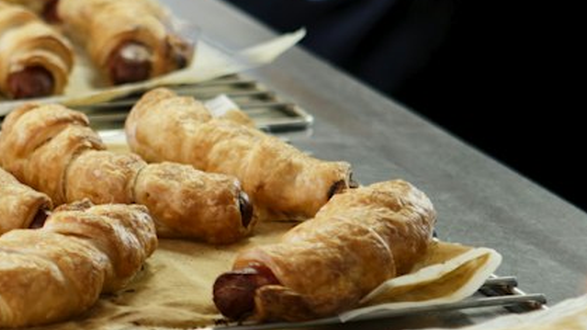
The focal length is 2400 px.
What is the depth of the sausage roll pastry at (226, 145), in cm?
157.0
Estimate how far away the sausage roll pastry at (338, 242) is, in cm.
137.8
